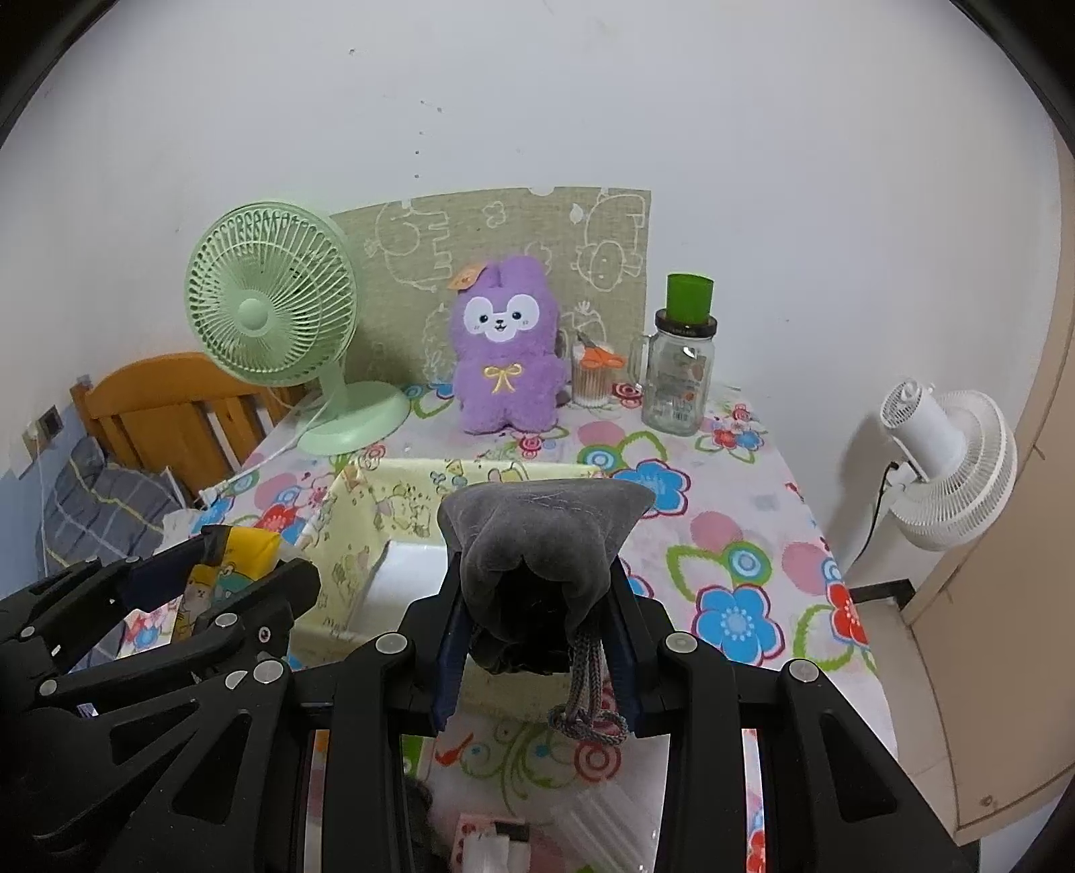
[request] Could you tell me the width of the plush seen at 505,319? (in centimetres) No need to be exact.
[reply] 12
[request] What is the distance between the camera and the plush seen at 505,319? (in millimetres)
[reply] 463
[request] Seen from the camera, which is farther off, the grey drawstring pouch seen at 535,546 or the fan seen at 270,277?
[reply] fan
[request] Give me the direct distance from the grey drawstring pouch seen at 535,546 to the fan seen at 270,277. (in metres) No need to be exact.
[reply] 0.39
